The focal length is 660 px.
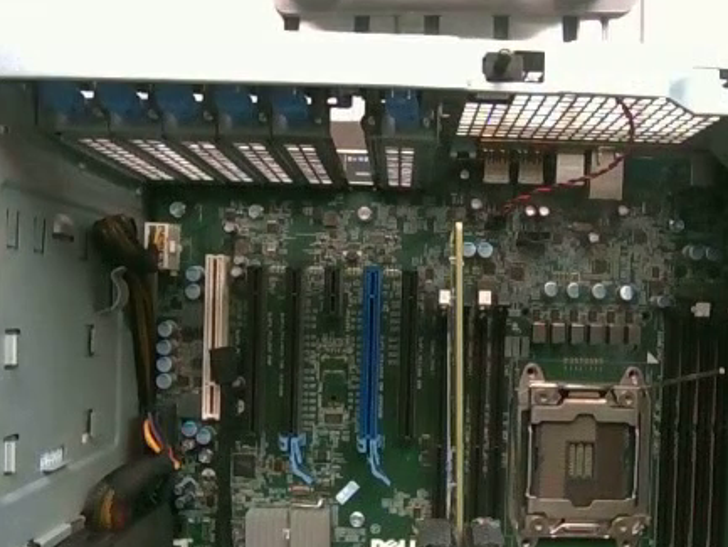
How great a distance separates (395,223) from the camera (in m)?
0.36

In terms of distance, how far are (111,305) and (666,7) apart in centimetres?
34.4

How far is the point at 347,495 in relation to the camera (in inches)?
13.87

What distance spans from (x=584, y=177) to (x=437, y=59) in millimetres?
121

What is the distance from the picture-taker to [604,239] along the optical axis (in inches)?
13.88

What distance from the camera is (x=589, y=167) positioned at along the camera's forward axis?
32.8cm

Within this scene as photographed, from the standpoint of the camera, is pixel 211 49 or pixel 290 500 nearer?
pixel 211 49

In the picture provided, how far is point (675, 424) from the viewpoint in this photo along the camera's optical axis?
0.34 metres

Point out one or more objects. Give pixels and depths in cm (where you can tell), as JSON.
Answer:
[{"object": "empty CPU socket", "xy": [579, 456], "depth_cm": 34.4}, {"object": "motherboard", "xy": [323, 398], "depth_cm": 35.7}, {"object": "ram", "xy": [456, 364]}]

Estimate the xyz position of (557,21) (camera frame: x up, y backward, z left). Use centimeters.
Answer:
(14.4, -38.1, -11.1)

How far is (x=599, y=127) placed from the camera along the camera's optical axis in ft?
0.97

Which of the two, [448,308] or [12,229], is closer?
[12,229]

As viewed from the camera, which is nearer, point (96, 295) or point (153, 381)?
point (96, 295)

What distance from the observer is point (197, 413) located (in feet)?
1.16

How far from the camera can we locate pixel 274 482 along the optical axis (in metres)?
0.36

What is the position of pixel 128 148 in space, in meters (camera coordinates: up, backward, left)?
(0.051, -0.286, 0.097)

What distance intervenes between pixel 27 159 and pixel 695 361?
32.9 centimetres

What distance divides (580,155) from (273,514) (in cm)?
24.5
